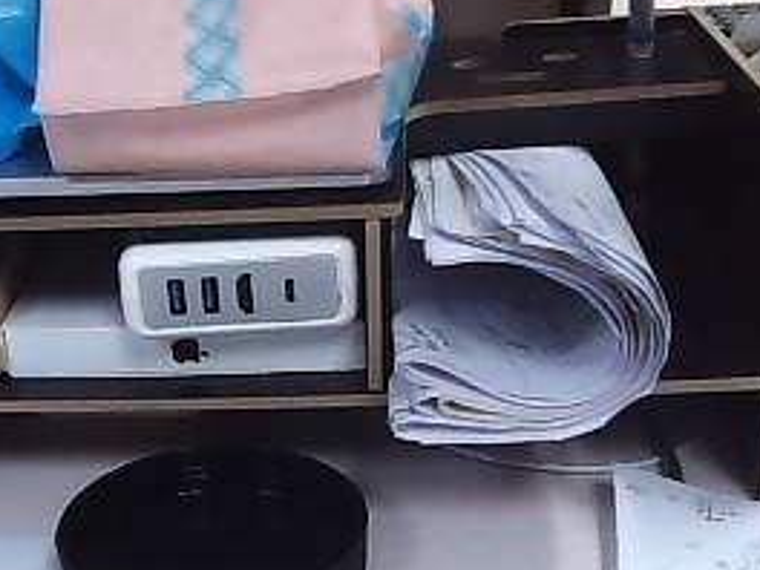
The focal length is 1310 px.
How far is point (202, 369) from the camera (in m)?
0.457
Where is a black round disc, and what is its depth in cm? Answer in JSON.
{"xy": [211, 551], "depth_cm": 41.7}
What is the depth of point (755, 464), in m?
0.439
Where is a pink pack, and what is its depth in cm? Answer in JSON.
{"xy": [237, 15], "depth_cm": 39.8}
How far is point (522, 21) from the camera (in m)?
0.611
